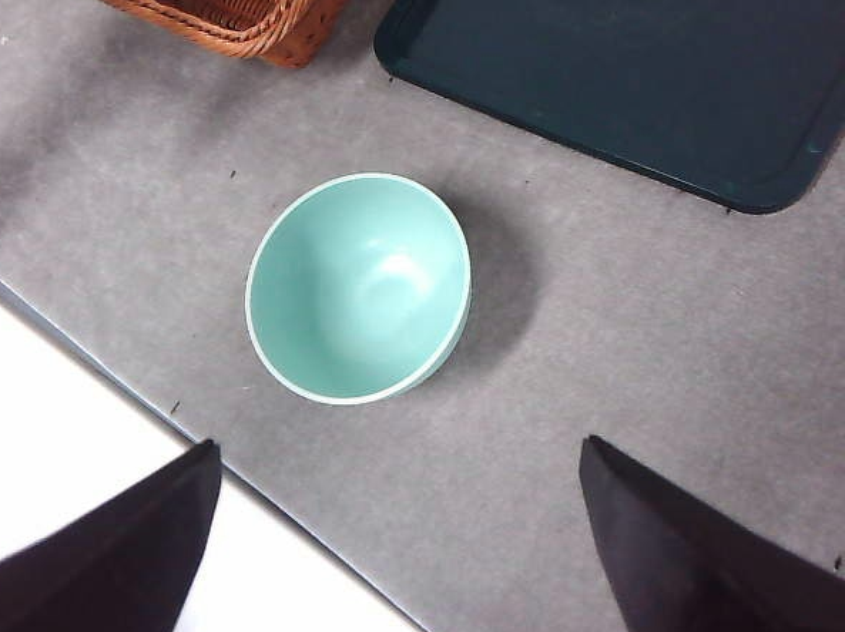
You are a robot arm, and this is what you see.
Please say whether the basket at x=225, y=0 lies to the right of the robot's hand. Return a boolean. False
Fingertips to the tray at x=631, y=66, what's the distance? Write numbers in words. Thirty-one centimetres
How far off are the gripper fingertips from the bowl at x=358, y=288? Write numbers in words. Twenty-six centimetres
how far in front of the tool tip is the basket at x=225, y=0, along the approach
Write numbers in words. Forty-one centimetres
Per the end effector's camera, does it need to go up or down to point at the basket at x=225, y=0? Up
